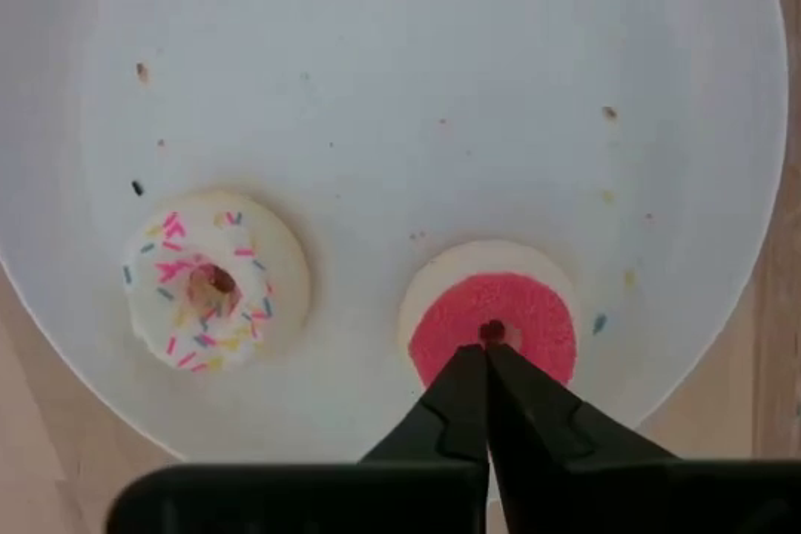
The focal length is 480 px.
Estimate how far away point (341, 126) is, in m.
0.129
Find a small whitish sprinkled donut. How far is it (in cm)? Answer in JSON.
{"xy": [217, 276], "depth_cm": 12.9}
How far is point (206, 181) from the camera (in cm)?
13.3
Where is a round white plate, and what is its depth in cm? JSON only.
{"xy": [405, 119], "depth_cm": 12.8}
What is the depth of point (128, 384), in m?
0.132
